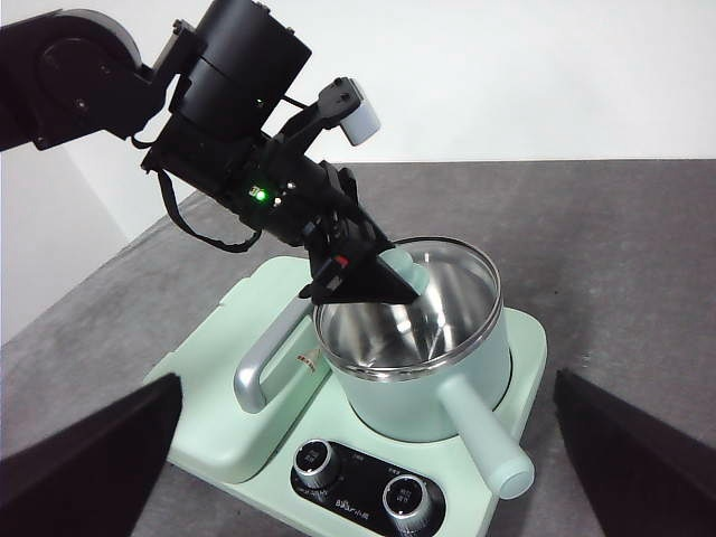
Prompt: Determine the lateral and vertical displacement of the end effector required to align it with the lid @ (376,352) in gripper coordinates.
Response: In gripper coordinates, pointing the fingers straight at the lid @ (376,352) calls for a shift of 0.8 cm right and 14.9 cm down.

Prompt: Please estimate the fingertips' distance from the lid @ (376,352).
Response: The separation between the fingertips and the lid @ (376,352) measures 30.3 cm.

